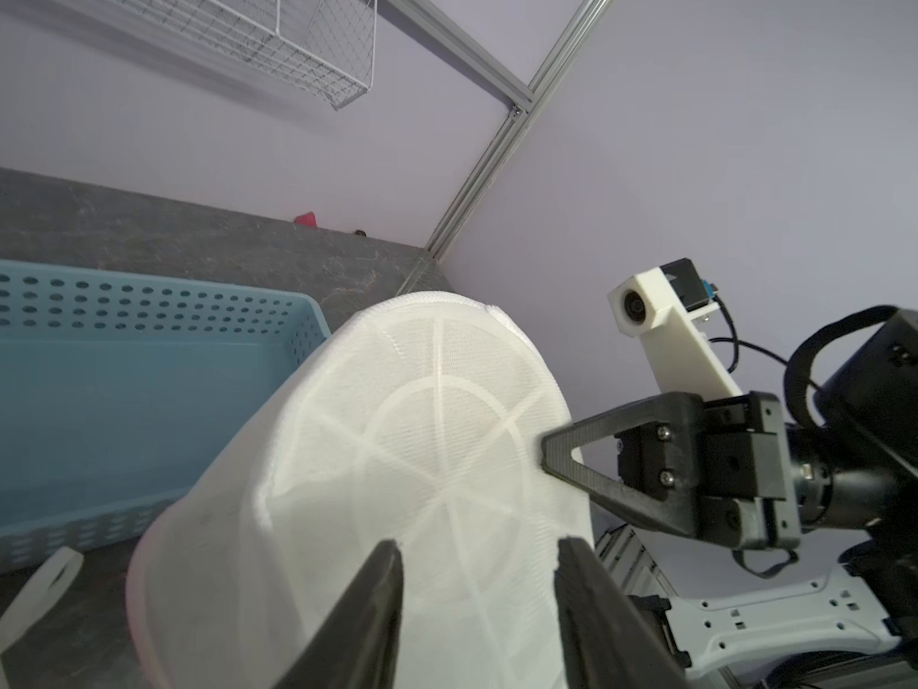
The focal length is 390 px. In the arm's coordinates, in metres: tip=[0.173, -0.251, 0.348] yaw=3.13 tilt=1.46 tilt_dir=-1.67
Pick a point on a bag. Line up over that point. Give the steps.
Bag: pixel (426, 452)
Going straight down, the gripper lands: below the image
Error right in the image ≈ 0.000 m
Error up in the image ≈ 0.053 m
Image right, in the arm's axes = (cos(yaw), sin(yaw)) = (cos(3.13), sin(3.13)) = (-1.000, 0.012)
Image up, in the arm's axes = (-sin(yaw), cos(yaw)) = (-0.012, -1.000)
Move = error right · image right + error up · image up = 0.000 · (-1.000, 0.012) + 0.053 · (-0.012, -1.000) = (-0.001, -0.053) m
New position = tip + move = (0.173, -0.251) + (-0.001, -0.053) = (0.172, -0.304) m
Distance to move = √((-0.001)² + (-0.053)²) = 0.053 m
Lined up to begin with (within 0.02 m)? 0.053 ≥ 0.02, so no
